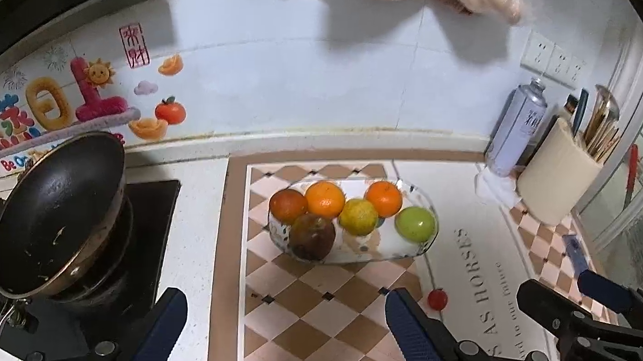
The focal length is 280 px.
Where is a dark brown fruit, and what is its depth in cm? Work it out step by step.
Position in the image: (311, 239)
Edges: (305, 259), (318, 215)
Size in the image = √((318 - 305)² + (259 - 215)²) = 46 px
Real size ≈ 6.1 cm
Distance from the camera = focal length × real size / size in the image = 280 × 6.1 / 46 = 37.1 cm
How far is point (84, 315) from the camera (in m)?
0.348
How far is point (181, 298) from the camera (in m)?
0.104
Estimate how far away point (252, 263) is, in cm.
41.1
